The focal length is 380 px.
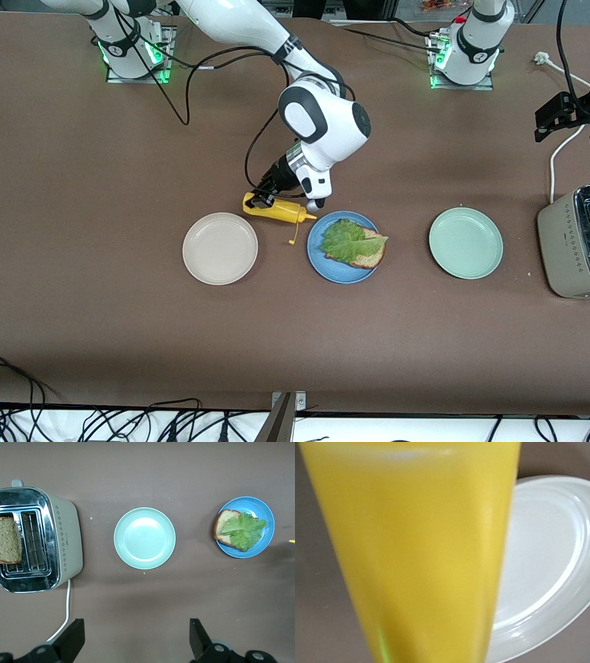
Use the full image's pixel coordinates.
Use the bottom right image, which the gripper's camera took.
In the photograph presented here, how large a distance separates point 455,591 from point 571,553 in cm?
26.9

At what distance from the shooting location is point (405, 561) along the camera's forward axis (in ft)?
0.242

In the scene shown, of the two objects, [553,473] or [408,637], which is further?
[553,473]

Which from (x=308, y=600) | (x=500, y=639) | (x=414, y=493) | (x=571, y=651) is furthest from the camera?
(x=571, y=651)

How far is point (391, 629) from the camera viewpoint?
0.084 m

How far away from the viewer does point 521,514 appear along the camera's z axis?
274 millimetres

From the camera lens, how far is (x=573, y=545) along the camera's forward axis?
1.045ft

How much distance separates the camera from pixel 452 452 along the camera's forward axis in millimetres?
68

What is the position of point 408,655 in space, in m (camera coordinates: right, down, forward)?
(-0.008, 0.024, 0.088)

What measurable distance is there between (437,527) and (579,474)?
24.1 cm

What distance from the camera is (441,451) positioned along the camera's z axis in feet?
0.222

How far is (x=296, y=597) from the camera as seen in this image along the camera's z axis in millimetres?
260

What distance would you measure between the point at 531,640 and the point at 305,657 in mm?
208

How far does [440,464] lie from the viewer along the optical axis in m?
0.068

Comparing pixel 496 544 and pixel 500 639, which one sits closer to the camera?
pixel 496 544

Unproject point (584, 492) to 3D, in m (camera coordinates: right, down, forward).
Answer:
(0.100, -0.042, 0.266)

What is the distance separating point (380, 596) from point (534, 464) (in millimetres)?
209

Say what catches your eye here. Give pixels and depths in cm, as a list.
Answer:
- beige plate (565,568): 33.5 cm
- yellow bottle (413,539): 7.1 cm
